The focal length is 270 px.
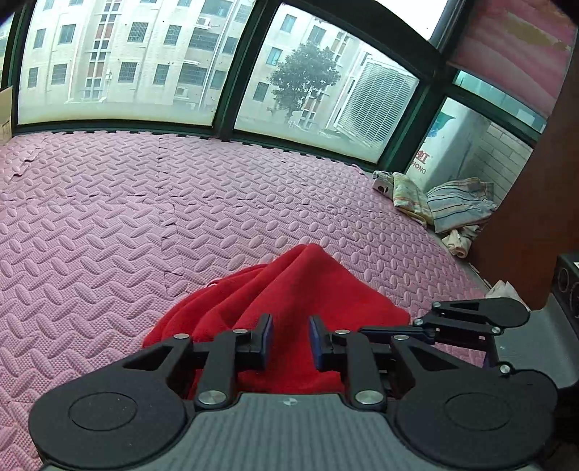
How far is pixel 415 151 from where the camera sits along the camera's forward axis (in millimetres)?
893

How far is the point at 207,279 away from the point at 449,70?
1.008 meters

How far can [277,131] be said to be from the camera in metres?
0.716

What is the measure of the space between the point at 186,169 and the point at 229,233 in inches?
7.38

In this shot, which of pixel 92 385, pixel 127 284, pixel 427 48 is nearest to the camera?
pixel 92 385

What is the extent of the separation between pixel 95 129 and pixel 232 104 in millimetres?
345

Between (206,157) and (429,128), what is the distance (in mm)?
810

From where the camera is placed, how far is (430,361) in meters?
0.079

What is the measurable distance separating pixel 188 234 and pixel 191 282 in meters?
0.079

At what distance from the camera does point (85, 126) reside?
0.448 meters

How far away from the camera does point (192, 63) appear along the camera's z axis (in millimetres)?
487

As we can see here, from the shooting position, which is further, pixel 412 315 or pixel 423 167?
pixel 423 167

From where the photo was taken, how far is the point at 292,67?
58.4 cm

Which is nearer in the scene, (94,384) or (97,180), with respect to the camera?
(94,384)

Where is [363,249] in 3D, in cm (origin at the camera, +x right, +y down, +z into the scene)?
(12.2, -1.0, 44.2)

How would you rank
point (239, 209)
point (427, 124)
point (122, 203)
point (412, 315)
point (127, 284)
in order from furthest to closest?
point (427, 124) > point (239, 209) > point (412, 315) > point (122, 203) > point (127, 284)

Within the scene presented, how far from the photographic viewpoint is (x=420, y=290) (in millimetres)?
411

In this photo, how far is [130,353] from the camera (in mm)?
181

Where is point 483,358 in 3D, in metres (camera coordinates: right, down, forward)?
(0.307, 0.165, 0.326)

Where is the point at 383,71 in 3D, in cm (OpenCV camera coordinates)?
(29.1, -58.2, 67.2)

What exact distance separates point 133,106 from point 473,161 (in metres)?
1.400

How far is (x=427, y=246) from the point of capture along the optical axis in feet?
1.840

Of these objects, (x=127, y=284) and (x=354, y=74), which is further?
(x=354, y=74)
